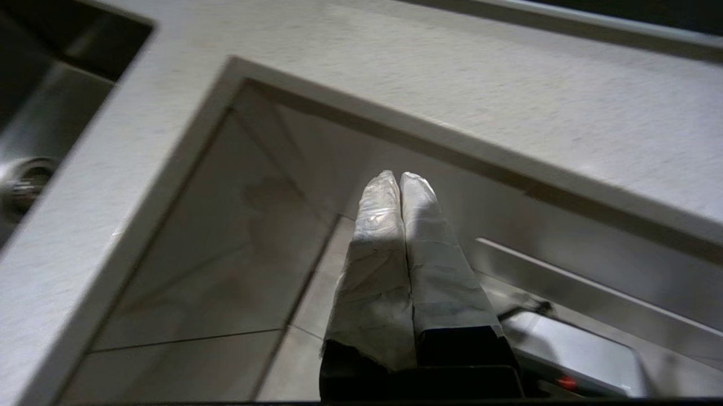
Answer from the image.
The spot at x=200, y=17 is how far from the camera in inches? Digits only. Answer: 16
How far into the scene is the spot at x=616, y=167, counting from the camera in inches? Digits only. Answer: 12
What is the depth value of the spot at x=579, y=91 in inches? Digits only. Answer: 13
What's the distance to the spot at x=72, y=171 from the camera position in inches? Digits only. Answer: 14
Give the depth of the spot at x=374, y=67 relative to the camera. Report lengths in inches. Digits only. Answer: 14
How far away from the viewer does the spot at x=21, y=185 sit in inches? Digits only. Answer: 25
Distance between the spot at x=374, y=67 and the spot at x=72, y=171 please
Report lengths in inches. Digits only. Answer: 12
